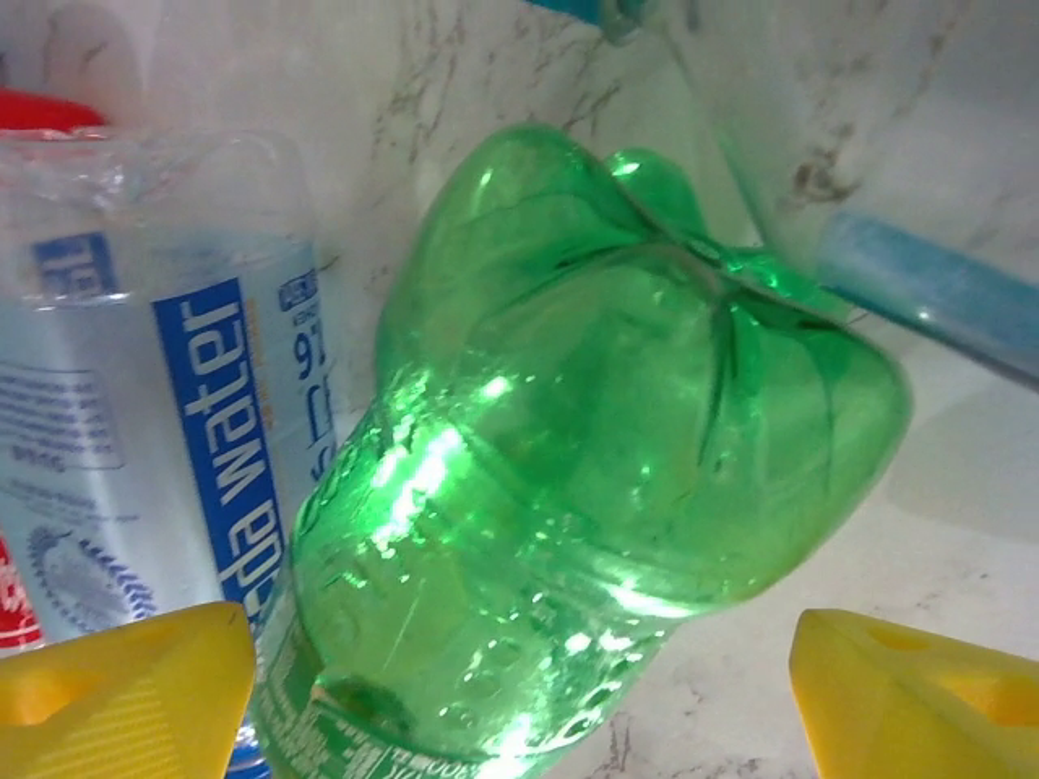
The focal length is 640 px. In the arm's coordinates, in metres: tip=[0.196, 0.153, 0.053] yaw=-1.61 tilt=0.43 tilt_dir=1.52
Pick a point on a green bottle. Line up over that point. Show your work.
Green bottle: pixel (601, 471)
Where the gripper would land: (523, 641)
Offset right in the picture ≈ 0.011 m
Offset up in the picture ≈ 0.031 m
Picture right, in the arm's axes = (cos(yaw), sin(yaw)) = (cos(-1.61), sin(-1.61)) = (-0.039, -0.999)
Picture up, in the arm's axes = (-sin(yaw), cos(yaw)) = (0.999, -0.039)
Move = offset right × picture right + offset up × picture up = 0.011 × (-0.039, -0.999) + 0.031 × (0.999, -0.039) = (0.031, -0.012) m
Goal = tip + move = (0.196, 0.153) + (0.031, -0.012) = (0.227, 0.141) m
Distance to move = √(0.031² + (-0.012)²) = 0.033 m
Already lined up (within 0.02 m)? 0.033 ≥ 0.02, so no
